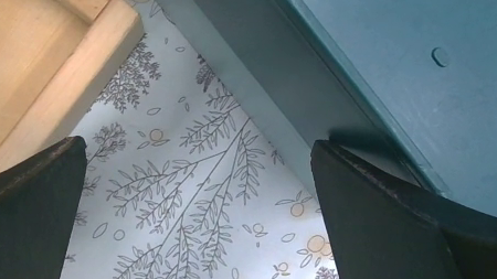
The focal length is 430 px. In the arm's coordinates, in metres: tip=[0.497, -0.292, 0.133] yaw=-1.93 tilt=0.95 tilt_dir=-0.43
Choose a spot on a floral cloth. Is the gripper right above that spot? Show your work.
Floral cloth: pixel (200, 257)
Where the gripper would land: (180, 140)
Gap right in the image ≈ 0.012 m
Gap up in the image ≈ -0.070 m
Image right, in the arm's axes = (cos(yaw), sin(yaw)) = (cos(-1.93), sin(-1.93)) = (-0.352, -0.936)
Image up, in the arm's axes = (-sin(yaw), cos(yaw)) = (0.936, -0.352)
Move = gap right × image right + gap up × image up = 0.012 × (-0.352, -0.936) + (-0.070) × (0.936, -0.352) = (-0.070, 0.013) m
Target = tip + move = (0.497, -0.292) + (-0.070, 0.013) = (0.427, -0.279) m
Distance to move = √((-0.070)² + 0.013²) = 0.071 m
Lined up (within 0.02 m)? 0.071 ≥ 0.02, so no
